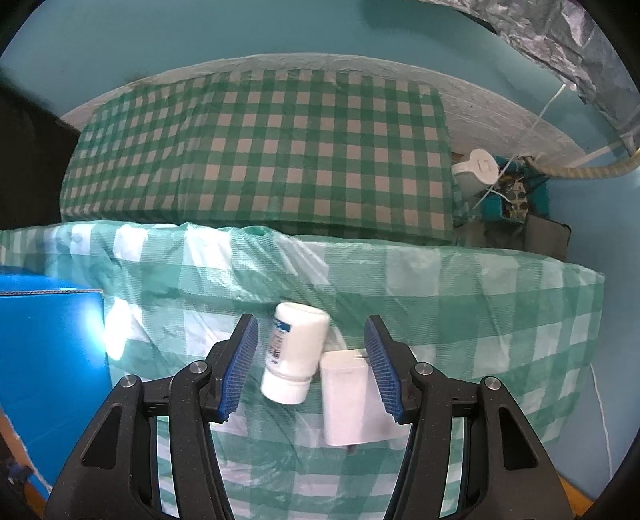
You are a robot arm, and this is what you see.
- Depth of pixel (213, 99) from the viewer? No need to be exact.
- 48 centimeters
- In this picture, how far from the camera is pixel (501, 169)? No need to be exact.
- 70 centimeters
- Which is the far one, pixel (215, 149) or pixel (405, 439)?
- Pixel (215, 149)
- Give me the depth of pixel (495, 296). No need to be exact.
- 13 centimeters
- Can you see whether pixel (332, 99) or pixel (496, 242) is farther from the camera?
- Pixel (496, 242)
- In the actual world, pixel (496, 242) is how far from pixel (501, 169)? No need to be exact.
- 29 centimeters
- Estimate the distance that separates pixel (213, 99) and pixel (215, 149). No need to be exact.
- 15 centimeters
